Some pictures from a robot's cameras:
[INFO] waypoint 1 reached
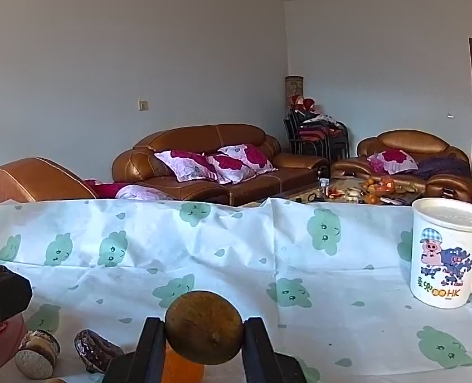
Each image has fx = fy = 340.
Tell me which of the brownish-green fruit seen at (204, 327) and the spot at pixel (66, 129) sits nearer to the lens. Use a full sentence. Looking at the brownish-green fruit seen at (204, 327) and the spot at pixel (66, 129), the camera sits closer to the brownish-green fruit seen at (204, 327).
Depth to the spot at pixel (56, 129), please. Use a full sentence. Relative to the camera, the spot at pixel (56, 129) sits at a depth of 7.9 ft.
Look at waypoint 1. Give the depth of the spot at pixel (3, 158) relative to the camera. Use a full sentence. From where the picture was taken, the spot at pixel (3, 158) is about 6.8 ft away.
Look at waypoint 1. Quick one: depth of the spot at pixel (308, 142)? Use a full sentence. The range from the camera to the spot at pixel (308, 142) is 13.6 ft.
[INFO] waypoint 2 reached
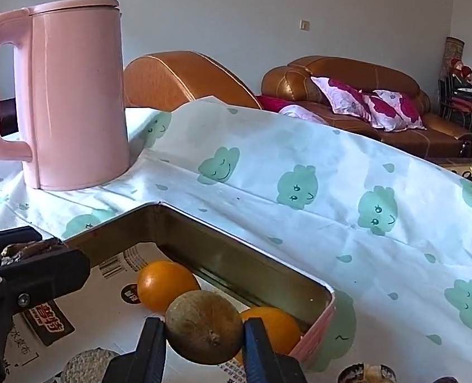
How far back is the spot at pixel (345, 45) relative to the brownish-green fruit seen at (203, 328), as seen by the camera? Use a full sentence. Subtracting the depth of the brownish-green fruit seen at (203, 328) from that of the spot at pixel (345, 45) gives 9.3 ft.
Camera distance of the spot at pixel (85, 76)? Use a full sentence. From where the picture was taken, the spot at pixel (85, 76) is about 1.1 ft away.
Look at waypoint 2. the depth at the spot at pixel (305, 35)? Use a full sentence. The spot at pixel (305, 35) is at a depth of 9.0 ft.
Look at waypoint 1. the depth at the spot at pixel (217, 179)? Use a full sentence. Relative to the camera, the spot at pixel (217, 179) sits at a depth of 8.9 ft.
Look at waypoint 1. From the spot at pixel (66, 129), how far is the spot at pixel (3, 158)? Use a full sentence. The vector from the spot at pixel (66, 129) to the spot at pixel (3, 158) has a length of 1.9 ft.
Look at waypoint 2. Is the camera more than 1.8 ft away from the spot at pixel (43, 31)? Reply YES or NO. NO
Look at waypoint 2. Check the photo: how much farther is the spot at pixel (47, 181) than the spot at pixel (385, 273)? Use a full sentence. Along the viewing axis, the spot at pixel (47, 181) lies beyond the spot at pixel (385, 273) by 0.3 ft.
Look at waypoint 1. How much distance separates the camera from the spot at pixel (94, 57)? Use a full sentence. From where the picture was taken, the spot at pixel (94, 57) is about 8.5 ft away.
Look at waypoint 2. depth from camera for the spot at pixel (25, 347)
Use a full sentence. The spot at pixel (25, 347) lies at roughly 0.5 ft from the camera.
